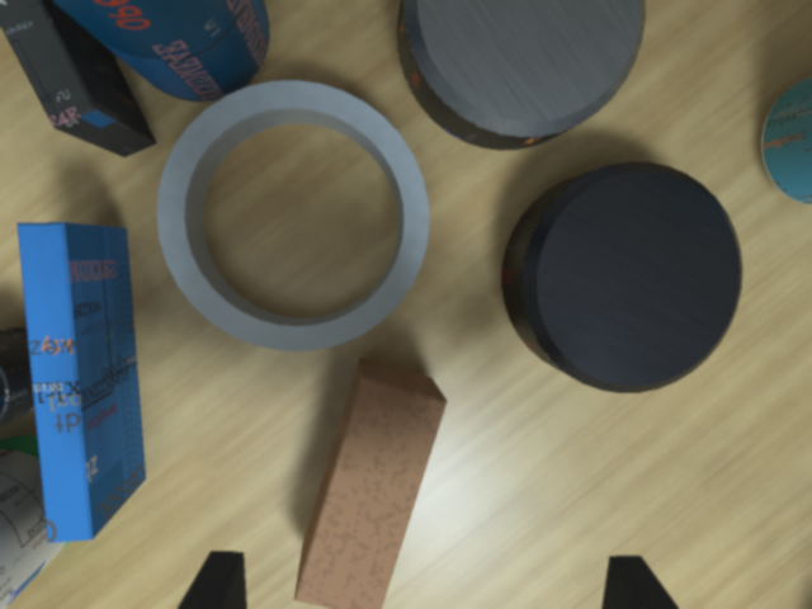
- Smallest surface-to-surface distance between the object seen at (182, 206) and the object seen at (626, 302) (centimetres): 3.4
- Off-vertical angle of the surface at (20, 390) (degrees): 1
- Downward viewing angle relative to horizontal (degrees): 82
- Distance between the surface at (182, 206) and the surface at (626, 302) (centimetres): 15.9
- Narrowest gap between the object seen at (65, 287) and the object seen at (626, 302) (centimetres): 14.5
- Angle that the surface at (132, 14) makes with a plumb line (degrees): 0
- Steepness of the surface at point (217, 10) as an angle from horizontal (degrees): 90
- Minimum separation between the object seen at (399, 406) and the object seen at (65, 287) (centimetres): 6.7
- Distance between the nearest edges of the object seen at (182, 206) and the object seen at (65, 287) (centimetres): 1.9
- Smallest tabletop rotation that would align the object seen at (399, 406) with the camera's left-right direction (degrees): 73
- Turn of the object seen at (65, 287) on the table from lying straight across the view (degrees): 89
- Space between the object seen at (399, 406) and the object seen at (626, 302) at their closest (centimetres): 3.9
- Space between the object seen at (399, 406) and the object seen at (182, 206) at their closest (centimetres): 1.1
